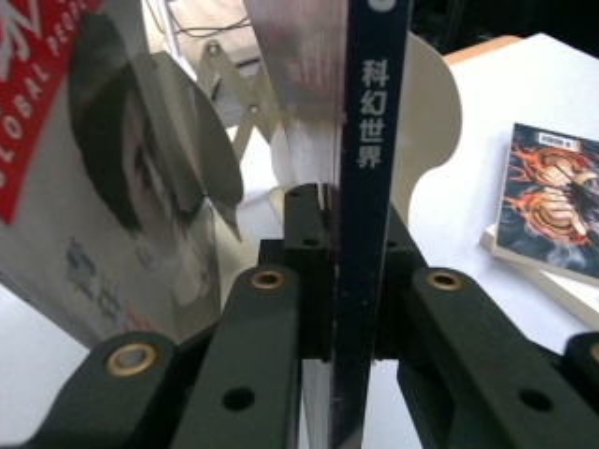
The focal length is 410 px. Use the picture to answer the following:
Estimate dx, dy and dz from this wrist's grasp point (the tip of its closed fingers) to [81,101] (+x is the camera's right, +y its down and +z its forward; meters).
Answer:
(-0.092, -0.047, 0.039)

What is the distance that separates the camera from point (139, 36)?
0.757ft

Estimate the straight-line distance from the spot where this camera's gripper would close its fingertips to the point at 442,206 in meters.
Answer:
0.30

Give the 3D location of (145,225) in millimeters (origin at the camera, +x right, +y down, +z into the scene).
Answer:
(-75, 0, 199)

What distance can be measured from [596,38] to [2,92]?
5.395ft

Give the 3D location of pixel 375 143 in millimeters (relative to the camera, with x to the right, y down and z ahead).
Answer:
(11, -12, 61)

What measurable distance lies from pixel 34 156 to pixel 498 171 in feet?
1.35

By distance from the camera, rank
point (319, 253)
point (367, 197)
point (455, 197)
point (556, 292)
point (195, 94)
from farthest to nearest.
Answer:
point (455, 197)
point (556, 292)
point (195, 94)
point (319, 253)
point (367, 197)

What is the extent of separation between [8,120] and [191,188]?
0.21m

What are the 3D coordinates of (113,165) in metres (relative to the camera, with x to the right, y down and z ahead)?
(-0.078, -0.025, 0.172)

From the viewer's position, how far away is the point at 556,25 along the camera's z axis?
4.487 feet

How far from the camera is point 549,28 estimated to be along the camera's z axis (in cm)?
139.5

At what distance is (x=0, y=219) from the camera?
97mm

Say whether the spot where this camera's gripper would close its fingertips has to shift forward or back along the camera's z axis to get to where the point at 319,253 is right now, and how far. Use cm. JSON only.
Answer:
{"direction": "back", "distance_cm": 2.6}

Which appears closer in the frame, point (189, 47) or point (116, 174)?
point (116, 174)

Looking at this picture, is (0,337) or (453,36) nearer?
(0,337)

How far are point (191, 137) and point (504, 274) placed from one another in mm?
278

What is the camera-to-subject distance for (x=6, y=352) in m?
0.30

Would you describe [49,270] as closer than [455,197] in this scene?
Yes

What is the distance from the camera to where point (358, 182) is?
6.4 cm

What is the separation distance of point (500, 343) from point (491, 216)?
1.149 ft

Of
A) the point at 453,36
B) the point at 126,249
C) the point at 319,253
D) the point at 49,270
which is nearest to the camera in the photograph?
the point at 319,253

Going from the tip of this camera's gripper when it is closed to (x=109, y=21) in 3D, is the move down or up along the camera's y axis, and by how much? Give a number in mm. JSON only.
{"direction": "up", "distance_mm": 95}

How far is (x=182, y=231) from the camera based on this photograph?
0.881 ft

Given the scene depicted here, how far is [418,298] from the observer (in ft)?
0.24

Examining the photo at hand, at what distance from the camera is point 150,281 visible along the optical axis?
0.19 m

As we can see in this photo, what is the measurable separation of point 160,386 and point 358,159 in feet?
0.14
